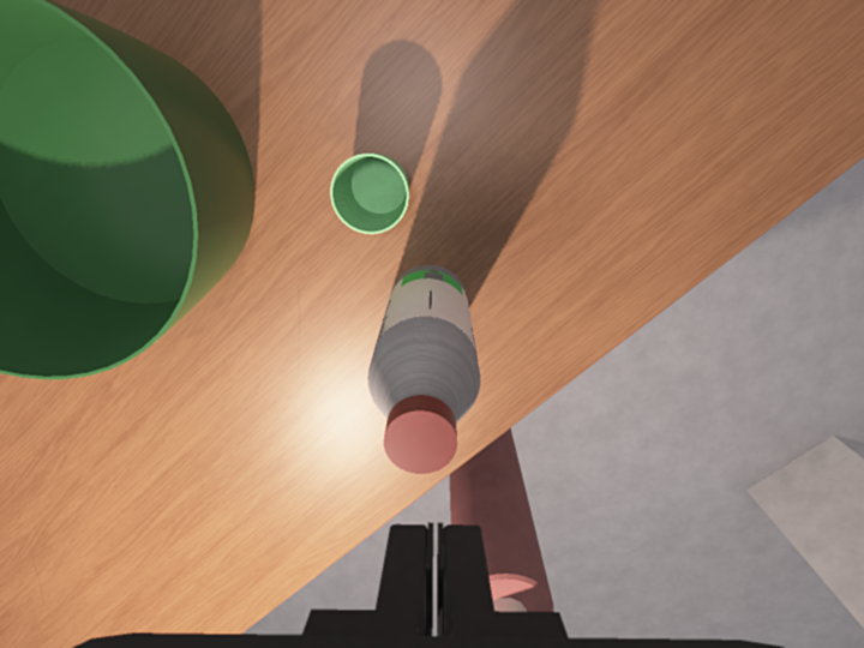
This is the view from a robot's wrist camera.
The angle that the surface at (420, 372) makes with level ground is 66 degrees.
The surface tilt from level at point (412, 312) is 90 degrees.
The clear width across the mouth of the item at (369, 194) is 43 mm.
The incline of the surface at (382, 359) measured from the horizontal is 67 degrees.
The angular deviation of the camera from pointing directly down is 21 degrees.
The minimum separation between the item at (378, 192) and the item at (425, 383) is 39 mm.
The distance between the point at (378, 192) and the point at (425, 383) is 168 mm.
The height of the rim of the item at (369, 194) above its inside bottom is 52 mm.
